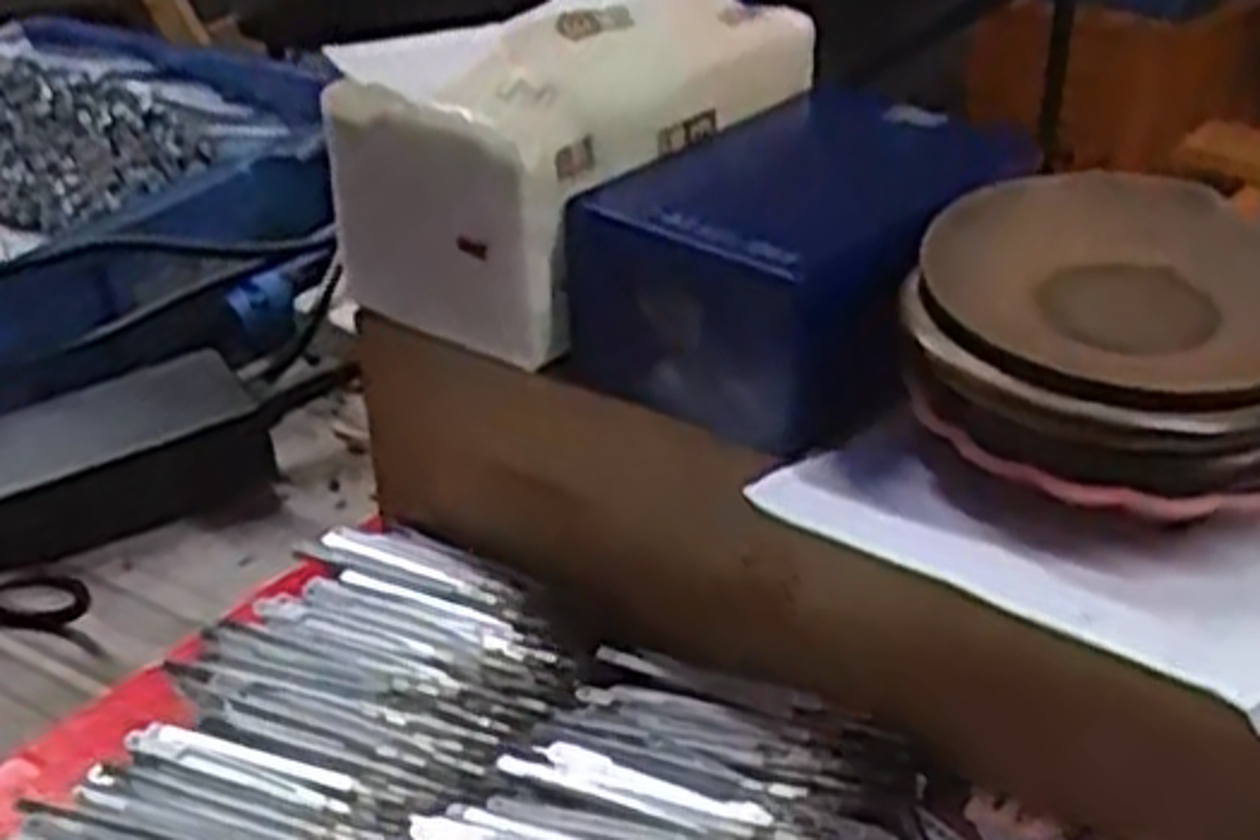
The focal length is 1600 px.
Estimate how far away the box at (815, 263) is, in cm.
52.0
